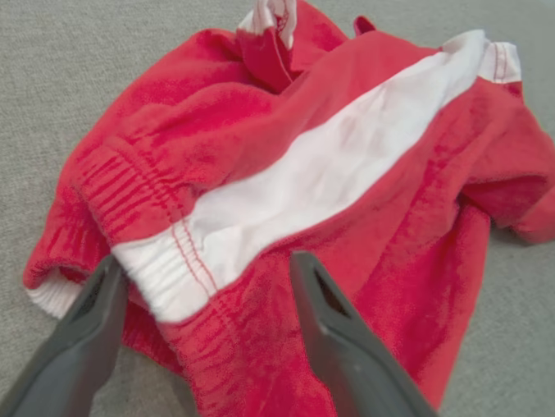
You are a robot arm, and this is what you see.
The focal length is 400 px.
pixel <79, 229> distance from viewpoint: 11.0 cm
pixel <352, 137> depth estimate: 15.2 cm
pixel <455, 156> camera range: 17.3 cm
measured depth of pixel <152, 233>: 10.0 cm
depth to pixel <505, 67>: 27.5 cm
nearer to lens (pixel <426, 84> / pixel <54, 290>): pixel <54, 290>
